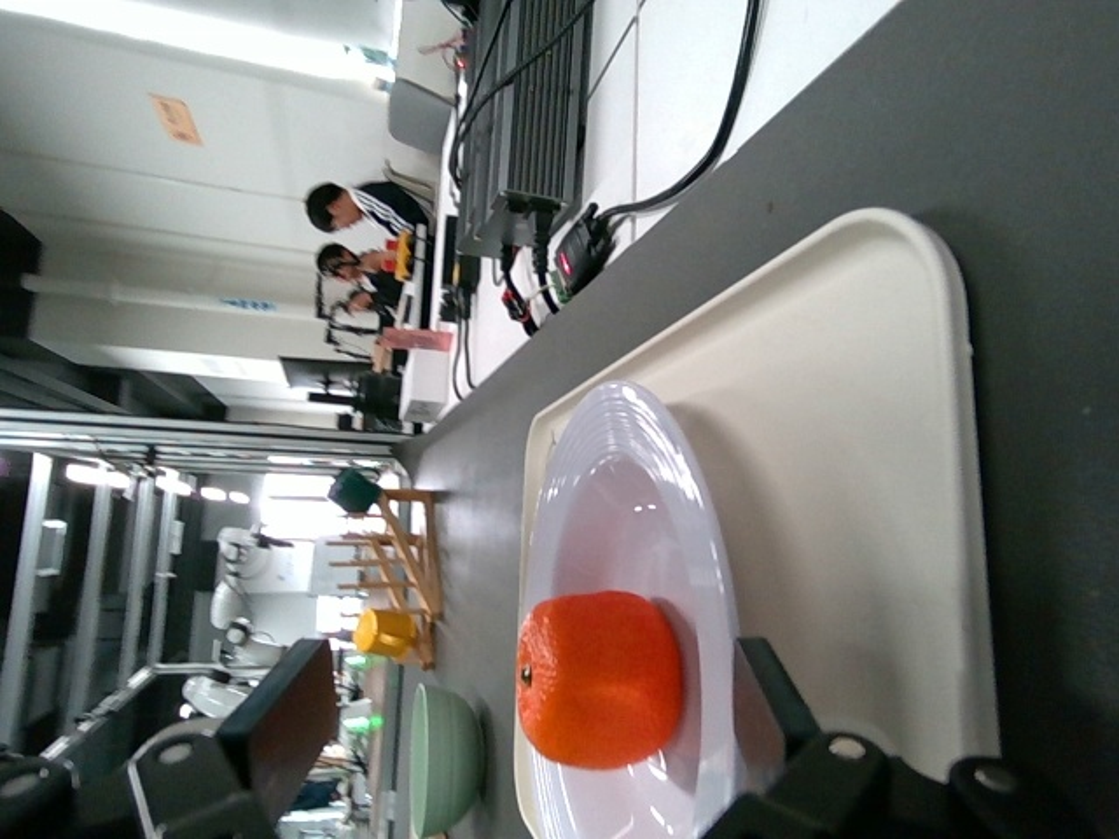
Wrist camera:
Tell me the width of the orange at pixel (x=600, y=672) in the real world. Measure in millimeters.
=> 64
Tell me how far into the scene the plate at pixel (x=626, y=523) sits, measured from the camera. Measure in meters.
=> 0.334
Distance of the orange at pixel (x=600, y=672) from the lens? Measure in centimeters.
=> 24.7
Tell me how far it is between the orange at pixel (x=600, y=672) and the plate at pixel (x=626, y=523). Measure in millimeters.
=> 98
